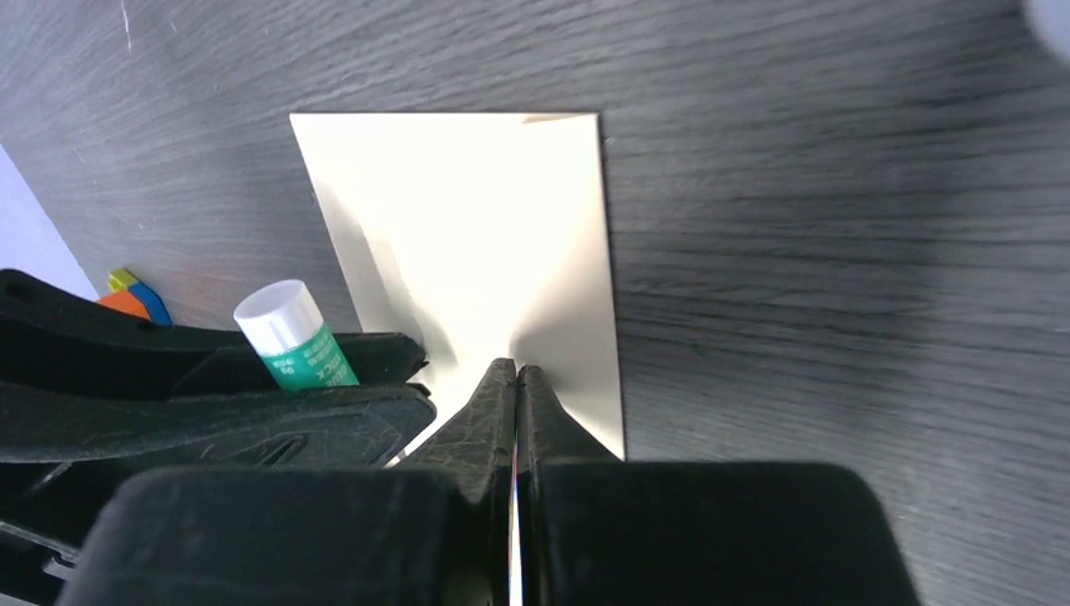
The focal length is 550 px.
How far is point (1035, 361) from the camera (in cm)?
7.6
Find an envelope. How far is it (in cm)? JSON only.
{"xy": [462, 201], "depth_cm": 13.5}
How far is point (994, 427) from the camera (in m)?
0.083
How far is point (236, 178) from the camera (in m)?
0.212
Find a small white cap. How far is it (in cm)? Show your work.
Location: (276, 314)
Edge pixels: (246, 335), (312, 299)
Apparent size = √((312 − 246)² + (335 − 299)²) = 75 px
True size ≈ 1.8 cm
Distance from the camera = focal length × true size ÷ apparent size = 550 × 1.8 ÷ 75 = 13.2 cm
